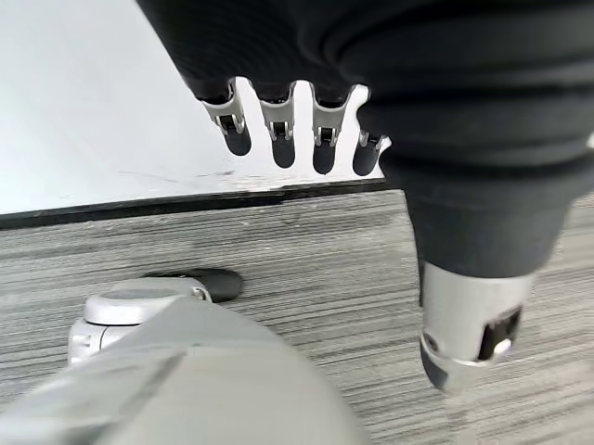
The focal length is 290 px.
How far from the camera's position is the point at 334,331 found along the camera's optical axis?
59.0 centimetres

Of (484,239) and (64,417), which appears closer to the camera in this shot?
(484,239)

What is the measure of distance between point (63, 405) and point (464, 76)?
161mm

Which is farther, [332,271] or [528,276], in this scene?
[332,271]

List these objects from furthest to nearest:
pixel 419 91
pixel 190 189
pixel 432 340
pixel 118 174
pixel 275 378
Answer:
pixel 190 189
pixel 118 174
pixel 275 378
pixel 432 340
pixel 419 91

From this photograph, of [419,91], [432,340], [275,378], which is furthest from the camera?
[275,378]

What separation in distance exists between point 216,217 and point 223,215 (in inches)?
0.53

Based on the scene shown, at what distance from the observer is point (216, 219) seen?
59.5 cm

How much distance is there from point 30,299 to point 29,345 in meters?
0.079

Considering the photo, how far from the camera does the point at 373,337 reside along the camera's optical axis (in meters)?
0.599

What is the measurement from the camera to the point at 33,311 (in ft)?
1.691

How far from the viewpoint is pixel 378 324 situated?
23.86 inches

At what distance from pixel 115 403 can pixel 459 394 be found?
68.3 centimetres

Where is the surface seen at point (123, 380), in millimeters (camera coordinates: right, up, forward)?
(-78, -61, 126)

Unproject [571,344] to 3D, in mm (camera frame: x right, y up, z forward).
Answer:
(616, -244, 668)

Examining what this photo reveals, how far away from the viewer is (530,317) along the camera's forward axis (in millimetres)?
665

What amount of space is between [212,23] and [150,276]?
57.0 cm

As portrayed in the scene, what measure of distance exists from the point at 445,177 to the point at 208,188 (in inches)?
20.68

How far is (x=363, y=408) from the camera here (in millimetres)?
570

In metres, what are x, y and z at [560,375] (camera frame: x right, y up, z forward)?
(0.573, -0.308, 0.649)

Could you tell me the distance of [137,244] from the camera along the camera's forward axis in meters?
0.561

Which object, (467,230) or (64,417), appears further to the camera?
(64,417)

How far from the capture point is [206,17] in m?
0.065
